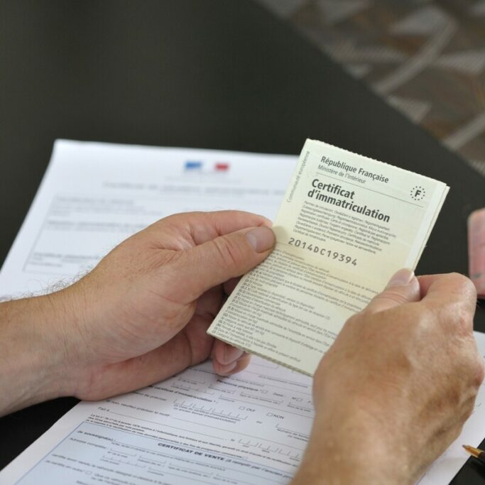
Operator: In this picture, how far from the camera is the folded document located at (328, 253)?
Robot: 864 millimetres
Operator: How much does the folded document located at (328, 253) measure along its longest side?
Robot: 157 millimetres
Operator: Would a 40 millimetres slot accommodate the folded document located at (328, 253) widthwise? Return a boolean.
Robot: false
